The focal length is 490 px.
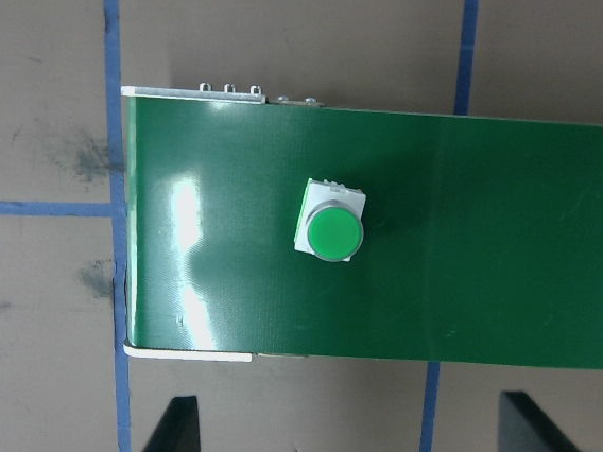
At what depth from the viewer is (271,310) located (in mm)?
298

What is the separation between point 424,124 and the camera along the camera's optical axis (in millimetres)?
279

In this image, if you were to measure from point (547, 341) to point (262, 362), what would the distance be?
0.202 metres

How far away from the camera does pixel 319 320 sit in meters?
0.299

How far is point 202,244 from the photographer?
29.2 cm

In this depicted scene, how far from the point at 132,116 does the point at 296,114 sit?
92mm

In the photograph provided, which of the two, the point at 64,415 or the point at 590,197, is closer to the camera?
the point at 590,197

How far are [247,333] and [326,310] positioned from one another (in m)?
0.050

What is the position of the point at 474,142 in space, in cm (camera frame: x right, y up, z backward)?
(9.9, 4.8, -28.1)

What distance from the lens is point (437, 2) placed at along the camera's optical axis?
1.086 feet

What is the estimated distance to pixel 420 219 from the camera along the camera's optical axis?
0.289 metres

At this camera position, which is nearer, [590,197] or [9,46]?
[590,197]

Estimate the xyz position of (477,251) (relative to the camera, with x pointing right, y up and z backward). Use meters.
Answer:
(0.105, -0.016, -0.292)

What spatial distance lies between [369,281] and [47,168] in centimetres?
24.3

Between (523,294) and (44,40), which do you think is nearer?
(523,294)

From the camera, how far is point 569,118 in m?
0.346

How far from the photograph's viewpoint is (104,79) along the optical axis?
342 mm

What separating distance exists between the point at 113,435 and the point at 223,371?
0.345ft

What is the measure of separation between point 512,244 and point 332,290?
0.111 m

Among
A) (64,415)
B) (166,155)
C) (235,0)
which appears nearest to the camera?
(166,155)

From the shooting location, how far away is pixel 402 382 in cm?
38.4

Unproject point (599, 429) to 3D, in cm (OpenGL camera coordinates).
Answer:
(24.1, -16.5, -39.1)

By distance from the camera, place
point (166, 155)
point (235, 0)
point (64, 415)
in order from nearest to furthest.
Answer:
1. point (166, 155)
2. point (235, 0)
3. point (64, 415)
